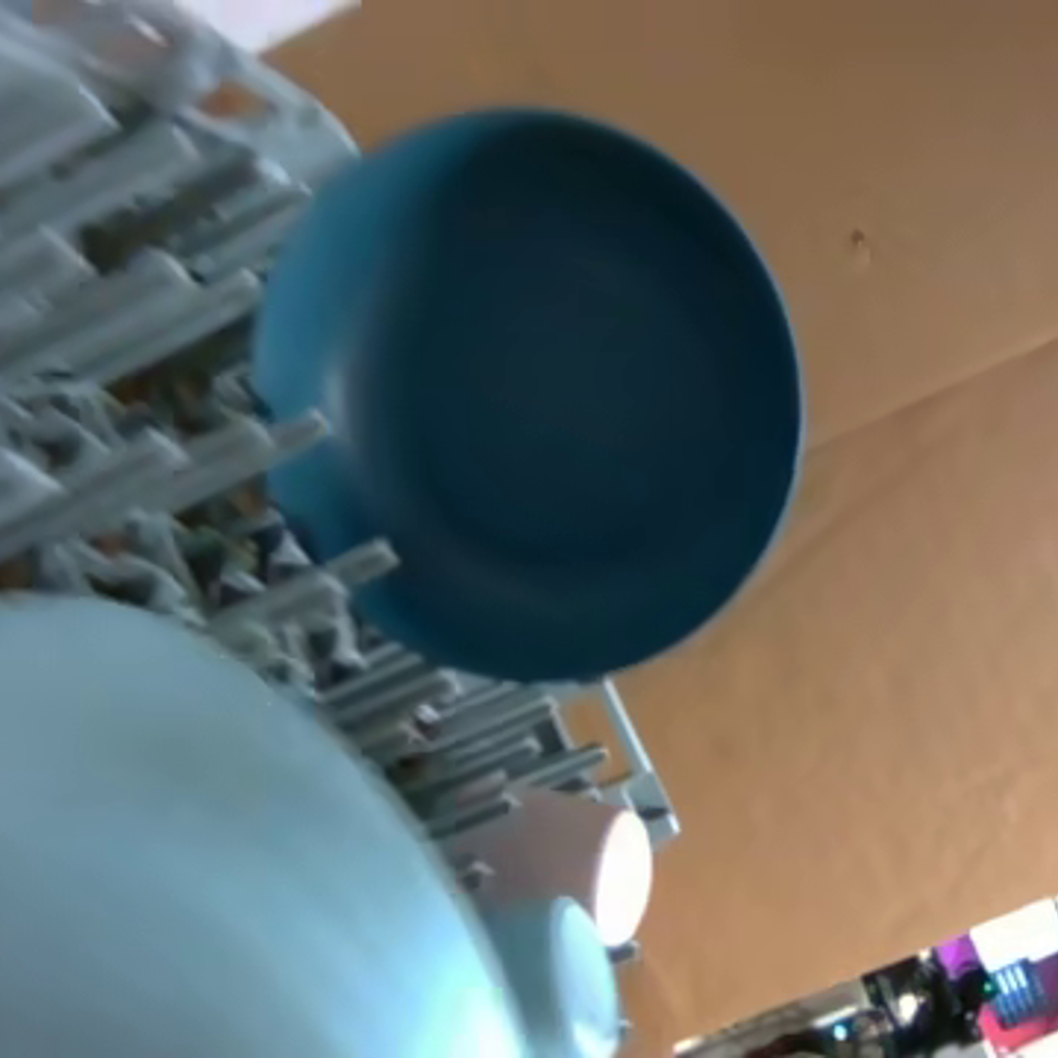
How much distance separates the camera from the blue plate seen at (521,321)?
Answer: Measured from the camera, the blue plate seen at (521,321) is 37.0 centimetres away.
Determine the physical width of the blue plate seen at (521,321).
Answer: The width of the blue plate seen at (521,321) is 19.6 centimetres.
